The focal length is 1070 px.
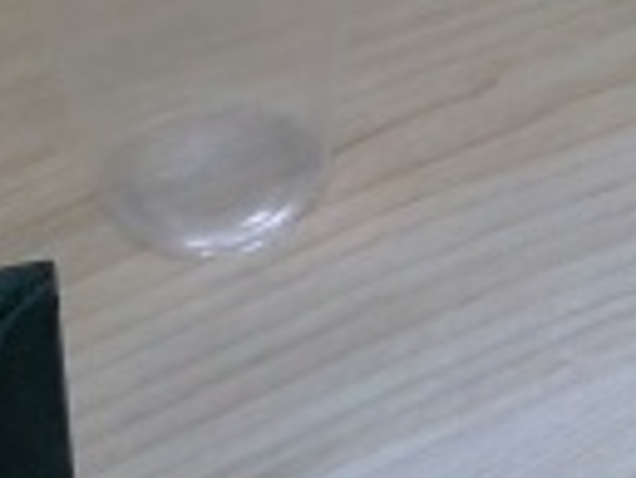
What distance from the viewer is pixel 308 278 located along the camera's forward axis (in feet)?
0.690

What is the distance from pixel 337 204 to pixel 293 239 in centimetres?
1.3

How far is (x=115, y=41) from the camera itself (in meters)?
0.174

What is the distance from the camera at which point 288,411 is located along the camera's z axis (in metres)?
0.188

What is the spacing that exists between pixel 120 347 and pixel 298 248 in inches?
1.60

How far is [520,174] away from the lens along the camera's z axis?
9.06 inches

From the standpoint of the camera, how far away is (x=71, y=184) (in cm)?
22.9

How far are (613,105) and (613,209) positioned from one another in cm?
3.5

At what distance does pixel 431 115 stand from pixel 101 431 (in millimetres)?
106

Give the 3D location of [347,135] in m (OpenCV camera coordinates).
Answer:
(0.007, -0.023, 0.240)

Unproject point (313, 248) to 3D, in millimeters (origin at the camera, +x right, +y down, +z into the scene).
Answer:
(-1, 2, 215)

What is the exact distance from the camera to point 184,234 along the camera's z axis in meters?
0.210

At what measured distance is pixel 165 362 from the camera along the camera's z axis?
0.642 ft

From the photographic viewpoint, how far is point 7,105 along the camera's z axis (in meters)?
0.248

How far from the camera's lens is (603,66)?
25.7 centimetres

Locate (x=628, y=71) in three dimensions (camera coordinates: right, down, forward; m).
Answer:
(0.075, -0.040, 0.256)
